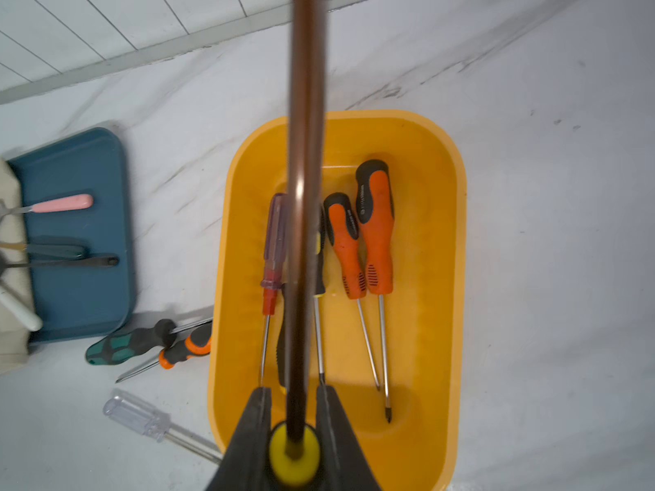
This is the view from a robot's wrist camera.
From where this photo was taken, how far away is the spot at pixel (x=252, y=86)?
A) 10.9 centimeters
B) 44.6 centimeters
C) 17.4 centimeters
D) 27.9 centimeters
D)
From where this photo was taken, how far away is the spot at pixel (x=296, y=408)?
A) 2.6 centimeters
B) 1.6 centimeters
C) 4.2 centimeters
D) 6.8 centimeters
D)
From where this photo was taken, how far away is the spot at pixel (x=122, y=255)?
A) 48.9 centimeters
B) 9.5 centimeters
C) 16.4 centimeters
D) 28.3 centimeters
D)
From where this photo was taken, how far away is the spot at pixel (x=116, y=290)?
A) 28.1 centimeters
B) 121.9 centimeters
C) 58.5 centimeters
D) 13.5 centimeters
A)
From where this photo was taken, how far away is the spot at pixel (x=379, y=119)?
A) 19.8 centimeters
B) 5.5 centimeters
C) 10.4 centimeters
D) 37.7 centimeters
A)
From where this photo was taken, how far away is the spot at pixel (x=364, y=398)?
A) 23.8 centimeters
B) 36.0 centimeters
A)
